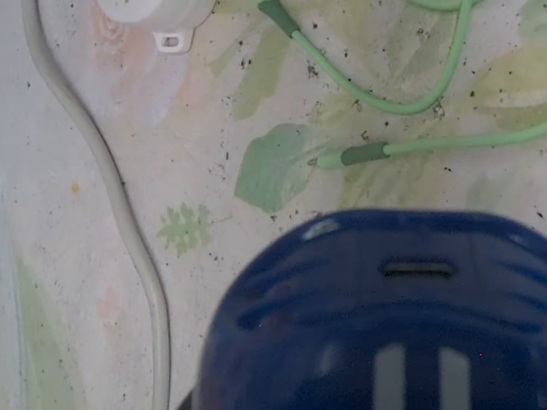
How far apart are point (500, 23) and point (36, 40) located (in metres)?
0.27

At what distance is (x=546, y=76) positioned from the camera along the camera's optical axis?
164mm

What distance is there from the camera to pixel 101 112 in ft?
1.05

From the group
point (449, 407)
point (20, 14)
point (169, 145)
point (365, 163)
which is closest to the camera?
point (449, 407)

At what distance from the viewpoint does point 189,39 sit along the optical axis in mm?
273

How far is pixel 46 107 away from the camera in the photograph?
0.35 m

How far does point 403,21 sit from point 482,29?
0.104 feet

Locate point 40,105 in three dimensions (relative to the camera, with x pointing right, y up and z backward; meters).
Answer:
(-0.125, 0.056, -0.356)

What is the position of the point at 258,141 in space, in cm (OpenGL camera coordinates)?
(-0.5, 2.6, -25.1)

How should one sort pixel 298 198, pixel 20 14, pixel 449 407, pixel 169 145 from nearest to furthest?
pixel 449 407 → pixel 298 198 → pixel 169 145 → pixel 20 14

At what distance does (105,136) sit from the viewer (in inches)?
12.61

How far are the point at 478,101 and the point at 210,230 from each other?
13.7cm

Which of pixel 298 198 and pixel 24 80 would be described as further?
pixel 24 80

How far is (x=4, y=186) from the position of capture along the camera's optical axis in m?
0.38

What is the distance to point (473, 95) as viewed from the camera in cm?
18.2

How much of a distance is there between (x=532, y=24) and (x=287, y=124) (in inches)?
4.29

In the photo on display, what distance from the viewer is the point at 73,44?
334mm

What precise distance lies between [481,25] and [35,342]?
295mm

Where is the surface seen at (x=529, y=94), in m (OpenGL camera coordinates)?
(0.082, 0.032, -0.169)

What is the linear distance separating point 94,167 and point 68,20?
79 mm

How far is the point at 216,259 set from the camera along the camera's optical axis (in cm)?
27.3

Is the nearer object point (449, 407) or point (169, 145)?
point (449, 407)

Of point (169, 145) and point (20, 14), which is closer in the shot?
point (169, 145)
